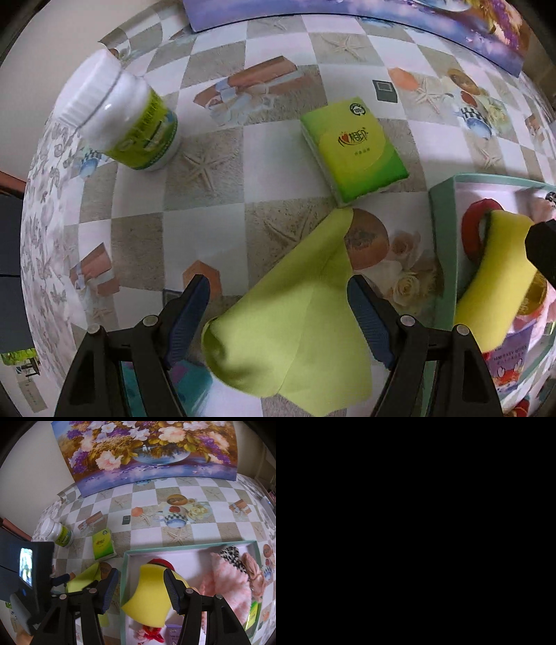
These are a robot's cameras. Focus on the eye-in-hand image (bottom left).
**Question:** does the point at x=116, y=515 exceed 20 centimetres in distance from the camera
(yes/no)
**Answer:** Yes.

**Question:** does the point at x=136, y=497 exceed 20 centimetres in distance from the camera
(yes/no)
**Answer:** Yes.

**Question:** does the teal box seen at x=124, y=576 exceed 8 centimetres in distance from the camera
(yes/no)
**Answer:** Yes.

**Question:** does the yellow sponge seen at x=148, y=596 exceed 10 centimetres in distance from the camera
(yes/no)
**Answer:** Yes.

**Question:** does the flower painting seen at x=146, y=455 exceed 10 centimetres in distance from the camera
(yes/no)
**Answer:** Yes.

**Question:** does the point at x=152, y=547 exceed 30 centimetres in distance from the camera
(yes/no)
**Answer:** No.

